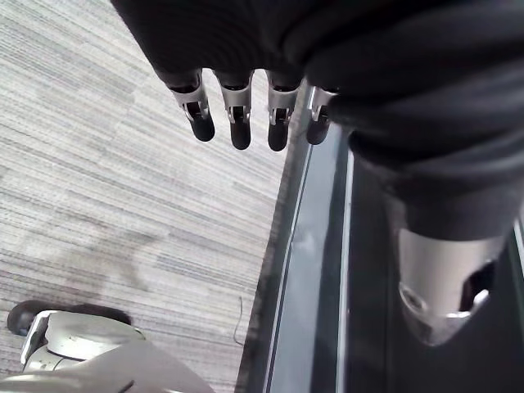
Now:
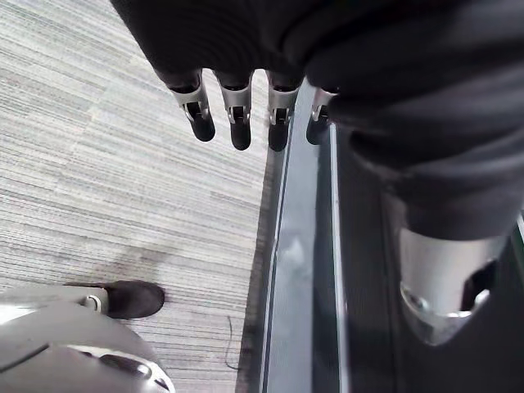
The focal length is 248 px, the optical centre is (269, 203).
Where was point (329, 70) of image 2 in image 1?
on the gripper
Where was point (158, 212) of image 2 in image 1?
[186, 195]
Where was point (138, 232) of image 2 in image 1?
[168, 211]
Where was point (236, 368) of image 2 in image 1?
[242, 344]
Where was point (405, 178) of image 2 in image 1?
on the gripper
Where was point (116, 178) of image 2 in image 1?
[153, 159]
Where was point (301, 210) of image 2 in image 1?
[317, 208]
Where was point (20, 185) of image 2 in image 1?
[67, 155]
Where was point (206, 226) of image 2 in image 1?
[227, 213]
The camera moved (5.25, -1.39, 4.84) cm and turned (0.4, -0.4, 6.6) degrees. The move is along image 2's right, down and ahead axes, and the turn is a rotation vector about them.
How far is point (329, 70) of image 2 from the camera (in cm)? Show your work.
Same point in image 1: it moves with the camera, so can't triangulate
Depth by eye ≈ 6.1 cm
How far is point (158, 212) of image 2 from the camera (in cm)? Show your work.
Same point in image 1: (186, 195)
Lens distortion: small
Without the rotation = (186, 195) rotated by (-0.4, 0.4, -6.6) degrees = (188, 206)
Disparity in x = 188 - 158 = 30 px
Pixels from centre = 188 - 269 = -81 px
Depth = (focal length × move right - pixels from centre × move ahead) / disparity = (248 × 5.25 - (-81) × 4.84) / 30 = (1302 - (-392.04)) / 30 = 1694.04 / 30 = 56.5 cm
